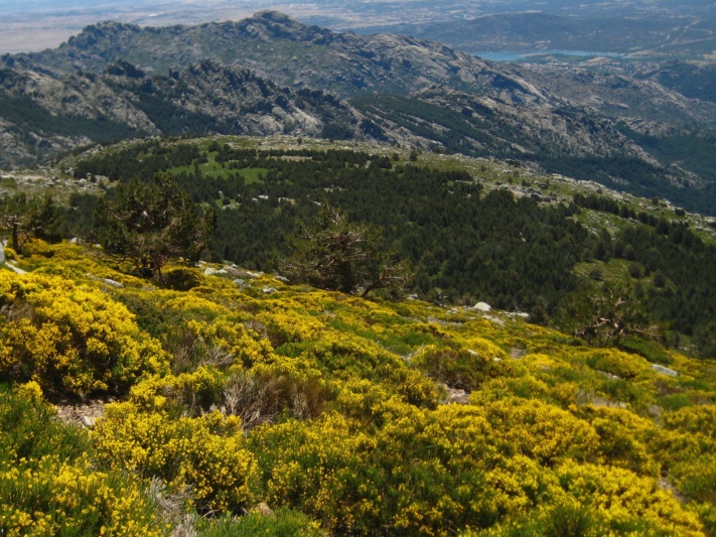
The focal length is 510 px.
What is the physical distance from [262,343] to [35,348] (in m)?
4.97

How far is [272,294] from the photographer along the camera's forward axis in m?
29.0

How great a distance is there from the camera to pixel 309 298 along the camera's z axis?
27323 millimetres

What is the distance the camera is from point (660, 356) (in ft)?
91.8

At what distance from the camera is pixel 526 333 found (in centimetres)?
3090

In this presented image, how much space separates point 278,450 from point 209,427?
1.46 m

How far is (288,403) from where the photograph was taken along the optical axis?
35.6ft

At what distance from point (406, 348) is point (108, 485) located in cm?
1331

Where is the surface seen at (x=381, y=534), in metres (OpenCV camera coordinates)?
(0.33, 3.79, 7.07)

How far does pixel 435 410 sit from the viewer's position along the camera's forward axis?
10.8m

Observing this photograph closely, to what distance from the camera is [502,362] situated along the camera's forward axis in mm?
15811

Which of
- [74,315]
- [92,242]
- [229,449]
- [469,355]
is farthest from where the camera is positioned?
[92,242]

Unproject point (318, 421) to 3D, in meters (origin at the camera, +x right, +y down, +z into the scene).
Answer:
(-0.75, 2.92, 9.54)

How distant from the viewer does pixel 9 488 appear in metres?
5.65

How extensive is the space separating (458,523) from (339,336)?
28.7ft

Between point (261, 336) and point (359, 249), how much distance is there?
1013 inches

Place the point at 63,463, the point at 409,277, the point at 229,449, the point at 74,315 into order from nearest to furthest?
the point at 63,463 → the point at 229,449 → the point at 74,315 → the point at 409,277

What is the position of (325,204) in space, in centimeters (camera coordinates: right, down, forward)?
(-291, -570, 4617)

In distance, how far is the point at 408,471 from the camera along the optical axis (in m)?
7.75

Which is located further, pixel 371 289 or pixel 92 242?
pixel 92 242

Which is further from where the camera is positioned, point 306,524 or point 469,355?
point 469,355

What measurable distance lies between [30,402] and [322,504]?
498 cm

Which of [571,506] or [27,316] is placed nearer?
[571,506]
